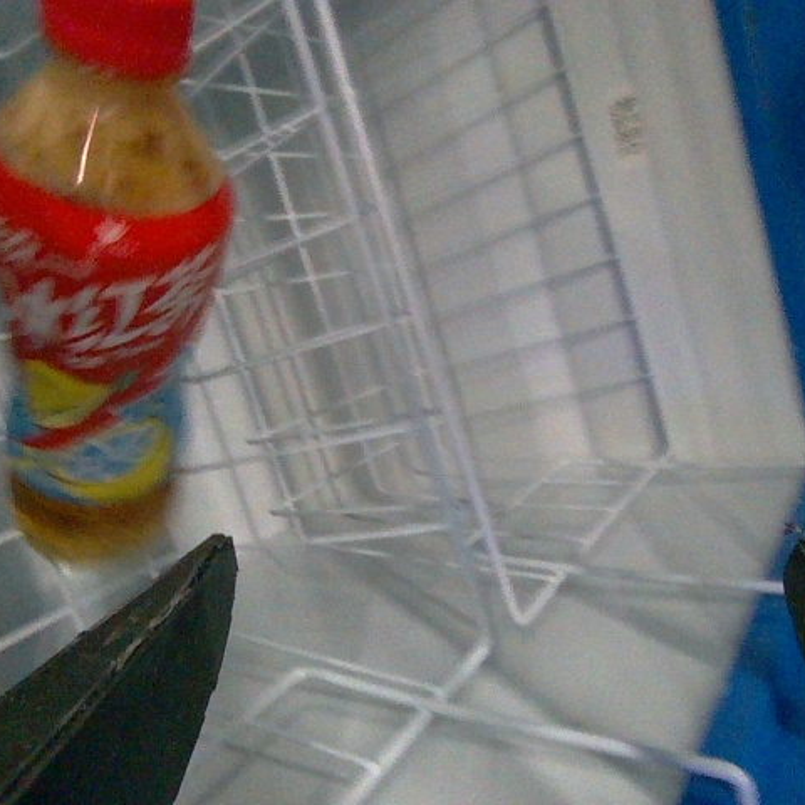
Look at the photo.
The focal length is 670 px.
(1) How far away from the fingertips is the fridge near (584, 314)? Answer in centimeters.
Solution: 34.9 centimeters
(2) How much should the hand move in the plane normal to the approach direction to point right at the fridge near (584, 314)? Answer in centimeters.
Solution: 7.8 centimeters right, 9.2 centimeters down
